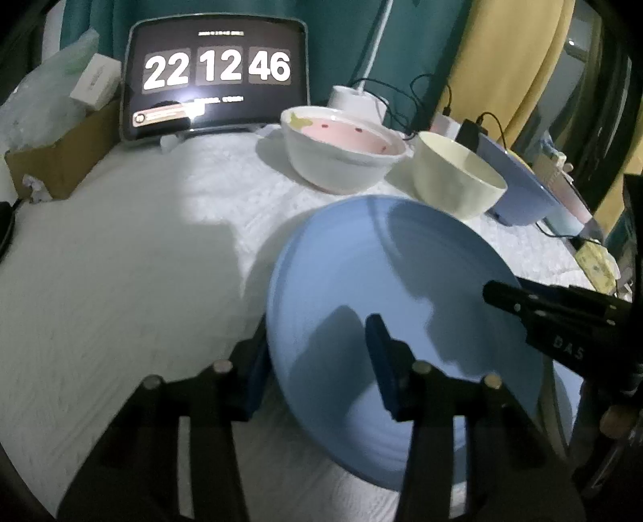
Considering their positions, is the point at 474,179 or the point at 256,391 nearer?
the point at 256,391

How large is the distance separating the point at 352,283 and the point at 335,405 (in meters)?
0.07

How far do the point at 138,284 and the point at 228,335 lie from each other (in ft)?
0.22

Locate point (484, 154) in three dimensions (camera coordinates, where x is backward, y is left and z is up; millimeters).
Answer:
(-249, -214, 137)

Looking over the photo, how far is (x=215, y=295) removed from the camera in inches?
5.16

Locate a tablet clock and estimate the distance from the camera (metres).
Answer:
(217, 76), 0.219 metres

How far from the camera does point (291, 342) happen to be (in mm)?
107

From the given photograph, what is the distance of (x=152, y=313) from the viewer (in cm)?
11.3

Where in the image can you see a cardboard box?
(60, 157)

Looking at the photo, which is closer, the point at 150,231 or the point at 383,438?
the point at 383,438

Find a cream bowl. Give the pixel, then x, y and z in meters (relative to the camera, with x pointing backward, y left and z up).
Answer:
(454,177), at (-0.196, -0.125, 0.076)

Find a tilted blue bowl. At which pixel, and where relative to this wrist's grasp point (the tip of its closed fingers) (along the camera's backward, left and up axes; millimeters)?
[519, 189], offset (-90, -243, 120)

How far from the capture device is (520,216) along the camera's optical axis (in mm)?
249

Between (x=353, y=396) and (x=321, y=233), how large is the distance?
0.305 ft

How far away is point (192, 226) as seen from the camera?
6.27 inches

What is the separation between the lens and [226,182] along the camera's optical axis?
200 millimetres

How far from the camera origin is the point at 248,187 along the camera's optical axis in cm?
20.2

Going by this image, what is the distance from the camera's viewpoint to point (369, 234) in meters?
0.17

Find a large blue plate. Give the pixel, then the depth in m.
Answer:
(406, 289), 0.156 m

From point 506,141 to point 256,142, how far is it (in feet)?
1.74

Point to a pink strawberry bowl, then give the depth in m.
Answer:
[342, 149], 0.165 m

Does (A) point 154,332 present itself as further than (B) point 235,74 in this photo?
No

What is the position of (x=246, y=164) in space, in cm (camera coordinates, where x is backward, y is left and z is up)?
(-22.5, 7.3, 9.3)
